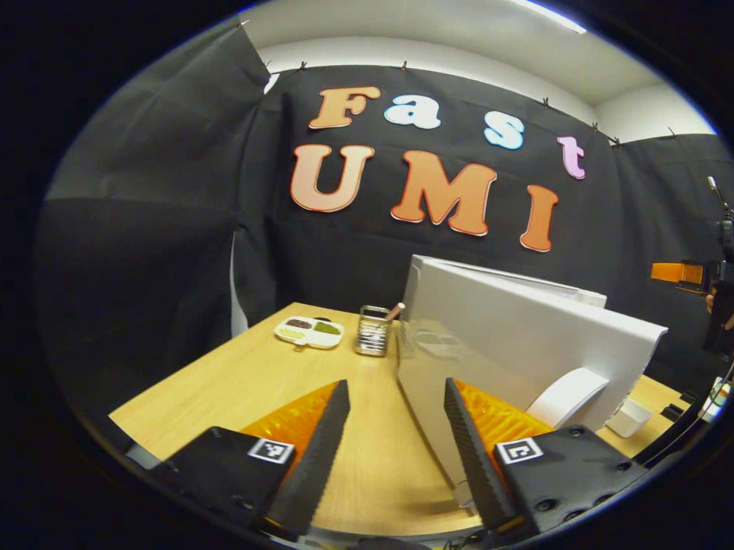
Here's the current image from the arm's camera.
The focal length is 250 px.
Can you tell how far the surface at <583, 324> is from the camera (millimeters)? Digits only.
101
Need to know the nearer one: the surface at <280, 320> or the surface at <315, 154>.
surface at <280, 320>
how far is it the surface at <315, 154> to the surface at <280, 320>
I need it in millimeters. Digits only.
702
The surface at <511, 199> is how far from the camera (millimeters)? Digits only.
784
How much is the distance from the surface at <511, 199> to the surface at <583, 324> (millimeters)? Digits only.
885
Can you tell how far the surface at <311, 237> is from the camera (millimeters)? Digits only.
898
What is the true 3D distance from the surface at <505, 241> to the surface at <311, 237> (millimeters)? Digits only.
736
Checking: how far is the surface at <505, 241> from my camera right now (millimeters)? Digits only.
809
